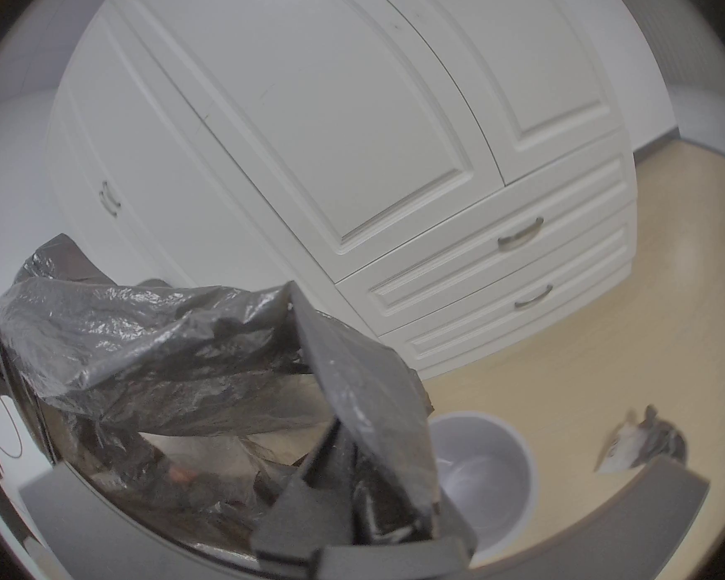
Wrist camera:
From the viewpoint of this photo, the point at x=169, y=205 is 0.382 m away.
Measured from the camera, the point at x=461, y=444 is 0.339 m away.
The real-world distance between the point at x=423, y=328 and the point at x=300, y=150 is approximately 0.469 m.
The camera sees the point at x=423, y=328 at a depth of 0.525 m.
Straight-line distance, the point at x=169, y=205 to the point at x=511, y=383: 0.971 m.
